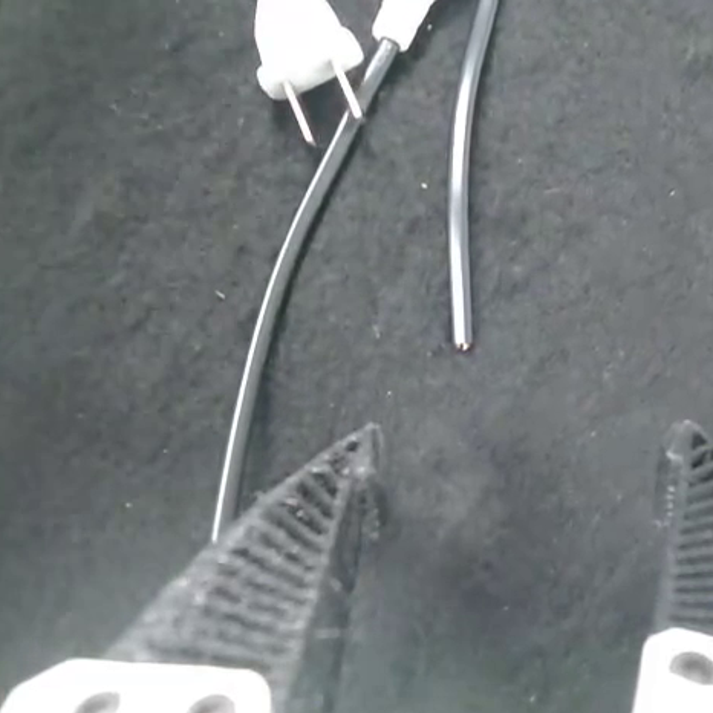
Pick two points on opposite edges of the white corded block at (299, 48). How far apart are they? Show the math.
True size ≈ 2.2 cm
Opposite edges: (258, 51), (358, 44)
Size in the image = √((358 - 258)² + (51 - 44)²) = 100 px
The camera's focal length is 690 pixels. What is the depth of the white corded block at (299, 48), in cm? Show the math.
Depth = focal length · true size / size in the image = 690 · 2.2 / 100 = 15.2 cm
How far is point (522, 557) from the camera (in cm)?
15.6
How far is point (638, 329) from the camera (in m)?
0.168
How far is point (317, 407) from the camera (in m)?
0.157
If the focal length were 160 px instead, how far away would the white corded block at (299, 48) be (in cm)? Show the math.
Depth = focal length · true size / size in the image = 160 · 2.2 / 100 = 3.5 cm
